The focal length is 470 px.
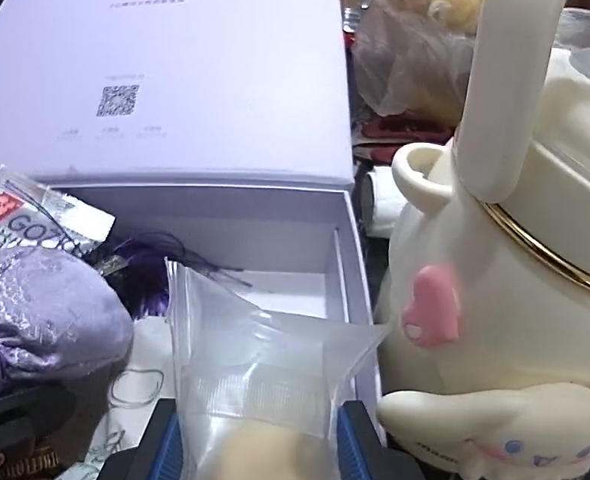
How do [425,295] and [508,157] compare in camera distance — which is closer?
[508,157]

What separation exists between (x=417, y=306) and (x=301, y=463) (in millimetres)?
51

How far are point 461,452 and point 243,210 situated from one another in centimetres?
13.7

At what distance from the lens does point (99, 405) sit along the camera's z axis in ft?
0.463

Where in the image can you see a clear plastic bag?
[271,424]

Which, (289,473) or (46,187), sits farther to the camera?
(46,187)

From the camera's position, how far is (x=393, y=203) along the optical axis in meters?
0.245

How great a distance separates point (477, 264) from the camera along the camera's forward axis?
10.7 centimetres

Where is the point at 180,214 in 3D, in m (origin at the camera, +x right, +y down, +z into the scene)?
(-0.052, -0.012, 0.208)

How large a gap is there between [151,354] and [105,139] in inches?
4.23

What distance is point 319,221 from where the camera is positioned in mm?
212

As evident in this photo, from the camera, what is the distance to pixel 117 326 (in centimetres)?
14.8

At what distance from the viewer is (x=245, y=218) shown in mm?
210

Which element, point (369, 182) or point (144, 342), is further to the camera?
point (369, 182)

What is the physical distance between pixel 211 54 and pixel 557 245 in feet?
0.627

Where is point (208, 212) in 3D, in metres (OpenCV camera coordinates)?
(-0.039, -0.013, 0.208)

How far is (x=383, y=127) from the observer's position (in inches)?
13.32

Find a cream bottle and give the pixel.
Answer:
(558, 243)

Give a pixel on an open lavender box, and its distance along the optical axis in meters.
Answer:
[350,258], 0.186 meters

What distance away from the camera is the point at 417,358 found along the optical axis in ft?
0.397
